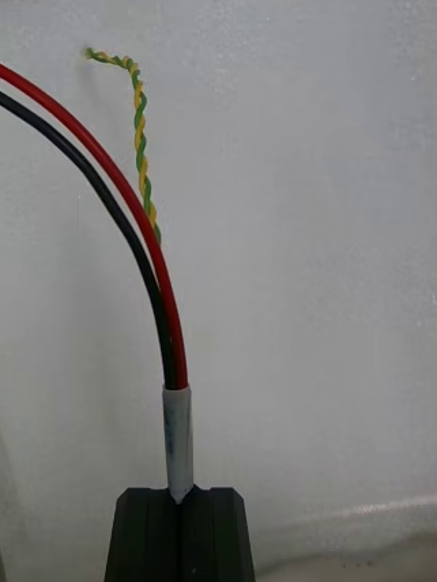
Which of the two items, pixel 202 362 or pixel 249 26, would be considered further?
pixel 202 362

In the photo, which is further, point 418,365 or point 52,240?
point 418,365

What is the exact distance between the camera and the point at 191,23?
14.3cm

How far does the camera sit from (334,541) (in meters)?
0.201

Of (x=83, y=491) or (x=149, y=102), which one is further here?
(x=83, y=491)

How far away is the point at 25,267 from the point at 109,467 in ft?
0.250

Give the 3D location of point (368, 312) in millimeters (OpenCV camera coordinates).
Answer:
(47, 6, 175)

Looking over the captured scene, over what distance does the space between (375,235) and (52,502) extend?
144 mm

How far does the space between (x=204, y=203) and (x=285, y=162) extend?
0.027m

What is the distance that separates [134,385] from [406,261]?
3.76 inches

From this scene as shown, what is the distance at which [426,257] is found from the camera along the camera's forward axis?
0.170 metres

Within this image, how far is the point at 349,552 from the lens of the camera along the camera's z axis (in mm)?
198

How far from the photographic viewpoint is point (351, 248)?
16.8 cm

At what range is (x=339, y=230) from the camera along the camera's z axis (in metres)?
0.165

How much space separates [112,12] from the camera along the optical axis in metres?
0.141

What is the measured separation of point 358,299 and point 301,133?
0.055 m

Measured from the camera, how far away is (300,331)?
176 mm

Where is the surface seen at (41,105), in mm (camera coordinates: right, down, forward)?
(-50, -52, 145)

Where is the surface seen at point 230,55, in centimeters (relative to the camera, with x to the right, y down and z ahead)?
(0.4, -6.7, 14.7)

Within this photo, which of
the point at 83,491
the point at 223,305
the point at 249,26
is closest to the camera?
the point at 249,26

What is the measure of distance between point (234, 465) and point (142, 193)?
0.326 ft

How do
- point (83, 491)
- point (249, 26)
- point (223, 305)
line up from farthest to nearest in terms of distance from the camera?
point (83, 491) → point (223, 305) → point (249, 26)

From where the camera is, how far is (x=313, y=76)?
0.492 feet
